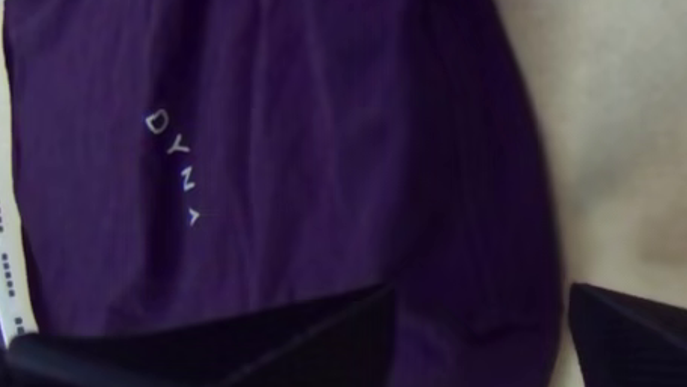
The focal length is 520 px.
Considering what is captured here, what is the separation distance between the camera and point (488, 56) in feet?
0.403

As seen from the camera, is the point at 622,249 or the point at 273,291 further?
the point at 273,291

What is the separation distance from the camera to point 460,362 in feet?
0.405

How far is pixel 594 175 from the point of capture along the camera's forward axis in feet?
0.376

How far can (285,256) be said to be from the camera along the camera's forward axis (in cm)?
16.4

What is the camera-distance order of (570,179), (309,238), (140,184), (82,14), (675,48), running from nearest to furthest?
(675,48) < (570,179) < (309,238) < (140,184) < (82,14)

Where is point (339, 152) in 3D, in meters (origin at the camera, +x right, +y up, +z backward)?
(-0.001, 0.010, -0.128)

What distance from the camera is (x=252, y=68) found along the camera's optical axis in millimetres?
168

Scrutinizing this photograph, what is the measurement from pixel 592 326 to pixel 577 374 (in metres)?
0.048

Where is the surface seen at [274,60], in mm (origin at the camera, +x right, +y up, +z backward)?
(-23, 41, -159)

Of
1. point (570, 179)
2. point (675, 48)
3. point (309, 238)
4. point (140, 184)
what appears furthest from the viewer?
point (140, 184)

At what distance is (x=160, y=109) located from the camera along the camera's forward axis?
0.654 ft

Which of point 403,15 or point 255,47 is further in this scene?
point 255,47

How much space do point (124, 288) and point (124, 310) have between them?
0.044ft

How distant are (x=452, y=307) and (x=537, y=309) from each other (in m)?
0.023

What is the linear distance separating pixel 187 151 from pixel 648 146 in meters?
0.162

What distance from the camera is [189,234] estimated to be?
0.681 ft

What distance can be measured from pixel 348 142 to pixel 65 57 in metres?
0.237

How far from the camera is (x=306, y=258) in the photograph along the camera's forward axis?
15.9 centimetres

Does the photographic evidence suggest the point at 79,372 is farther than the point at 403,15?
No

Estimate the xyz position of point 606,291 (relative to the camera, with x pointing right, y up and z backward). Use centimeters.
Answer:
(4.7, -1.9, -8.5)

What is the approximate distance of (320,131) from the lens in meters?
0.153
